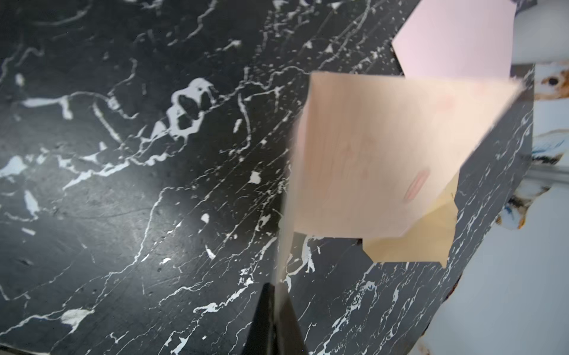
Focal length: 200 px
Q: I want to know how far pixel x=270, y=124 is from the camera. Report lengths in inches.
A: 6.6 in
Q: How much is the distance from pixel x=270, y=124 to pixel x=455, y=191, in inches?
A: 14.2 in
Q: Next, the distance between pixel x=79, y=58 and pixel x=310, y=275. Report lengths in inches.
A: 10.0 in
